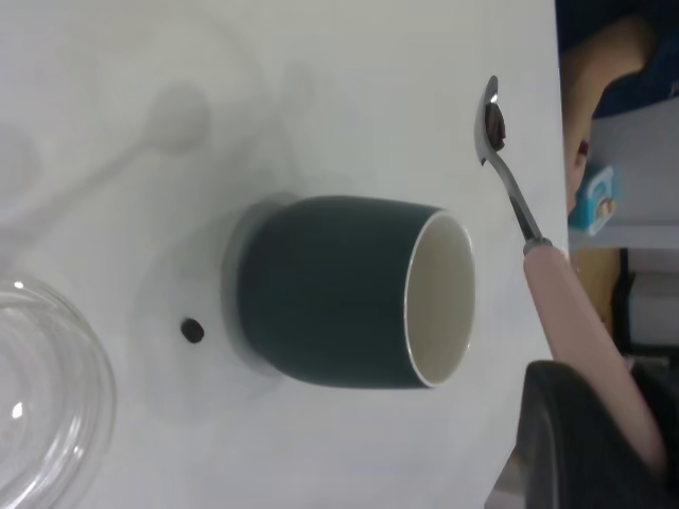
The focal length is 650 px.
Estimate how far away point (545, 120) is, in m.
0.771
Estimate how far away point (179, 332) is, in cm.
28.7
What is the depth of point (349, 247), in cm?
28.2
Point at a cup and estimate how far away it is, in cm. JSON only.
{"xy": [354, 291], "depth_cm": 27.4}
